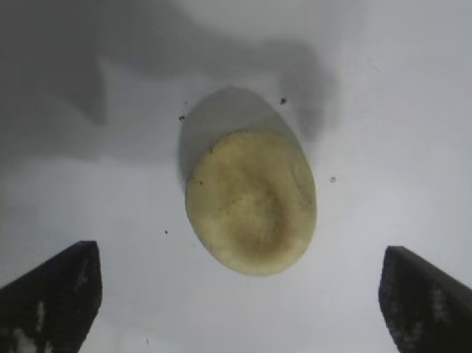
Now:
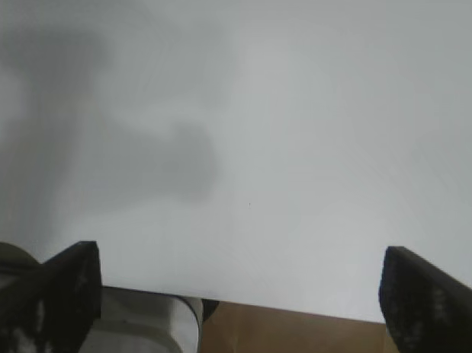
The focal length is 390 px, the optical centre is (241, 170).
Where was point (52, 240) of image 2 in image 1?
out of view
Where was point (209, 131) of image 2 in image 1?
out of view
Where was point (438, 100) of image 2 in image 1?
out of view
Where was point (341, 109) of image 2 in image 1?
out of view
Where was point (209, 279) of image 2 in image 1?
out of view
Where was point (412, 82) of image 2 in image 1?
out of view
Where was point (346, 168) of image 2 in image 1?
out of view
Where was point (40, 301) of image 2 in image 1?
on the gripper
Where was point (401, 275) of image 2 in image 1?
on the gripper
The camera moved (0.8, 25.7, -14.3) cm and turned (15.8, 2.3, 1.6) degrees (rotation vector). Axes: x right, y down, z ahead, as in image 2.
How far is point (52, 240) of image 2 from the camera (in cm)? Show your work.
Same point in image 1: out of view, so can't triangulate
Depth by eye ≈ 31.7 cm
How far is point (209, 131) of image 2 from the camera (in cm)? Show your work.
Same point in image 1: out of view, so can't triangulate
Depth by eye ≈ 32.2 cm
